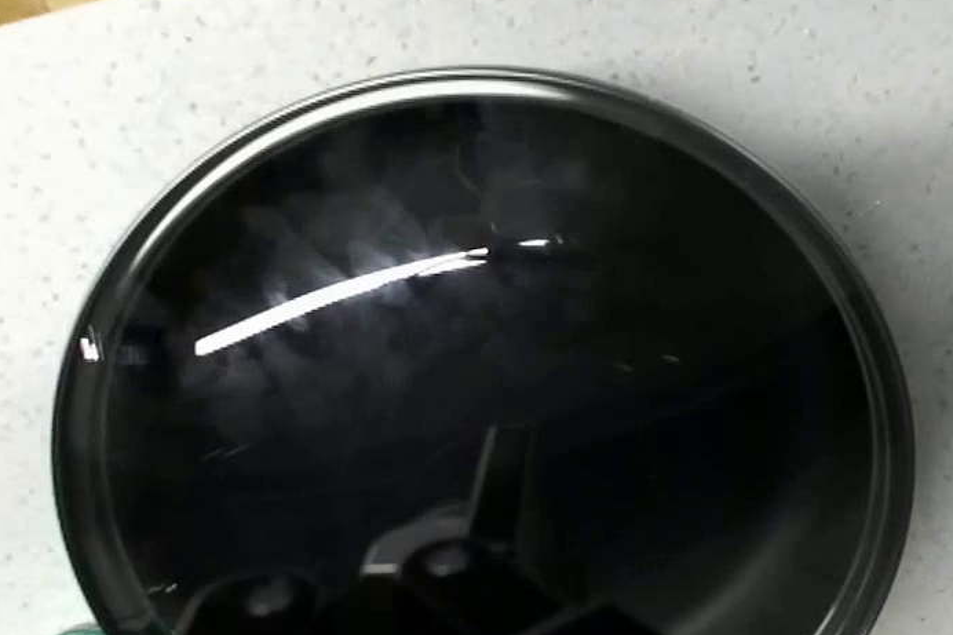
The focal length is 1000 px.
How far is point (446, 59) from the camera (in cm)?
34.7
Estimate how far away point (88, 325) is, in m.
0.32
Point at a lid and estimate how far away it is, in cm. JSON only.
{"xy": [475, 252], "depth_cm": 36.1}
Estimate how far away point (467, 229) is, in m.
0.36
